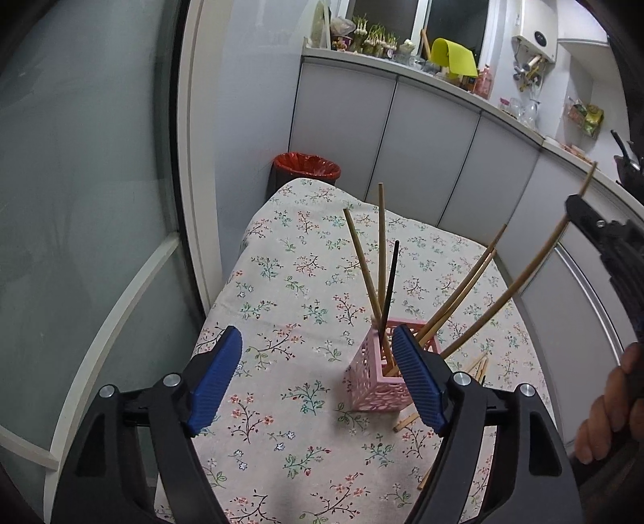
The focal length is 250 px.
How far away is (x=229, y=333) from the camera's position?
3.93 inches

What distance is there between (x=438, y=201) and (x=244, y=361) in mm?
1116

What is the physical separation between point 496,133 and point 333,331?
1.135 m

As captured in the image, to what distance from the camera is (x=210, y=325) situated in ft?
0.977

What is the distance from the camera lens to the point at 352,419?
9.76 inches

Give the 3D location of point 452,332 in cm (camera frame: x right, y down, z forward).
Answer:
(23.2, 11.3, 36.9)

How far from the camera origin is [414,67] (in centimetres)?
108.7

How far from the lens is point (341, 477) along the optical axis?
0.625ft

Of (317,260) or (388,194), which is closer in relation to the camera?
(317,260)

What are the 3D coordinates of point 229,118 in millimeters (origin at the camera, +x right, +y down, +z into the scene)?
(-200, -337, 466)

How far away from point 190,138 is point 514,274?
1.329 metres

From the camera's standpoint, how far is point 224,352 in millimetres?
91

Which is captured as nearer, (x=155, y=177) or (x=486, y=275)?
(x=155, y=177)

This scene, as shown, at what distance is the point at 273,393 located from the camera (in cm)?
25.8

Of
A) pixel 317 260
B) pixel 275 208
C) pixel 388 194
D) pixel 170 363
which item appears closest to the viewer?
pixel 170 363

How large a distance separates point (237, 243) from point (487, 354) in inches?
28.53

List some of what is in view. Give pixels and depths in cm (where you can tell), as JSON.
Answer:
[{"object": "red-lined bin", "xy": [307, 167]}, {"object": "pink lattice basket", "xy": [368, 379], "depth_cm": 21.8}, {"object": "flowered tablecloth", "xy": [290, 282], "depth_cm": 39.3}]

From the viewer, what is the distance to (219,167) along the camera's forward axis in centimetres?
50.5
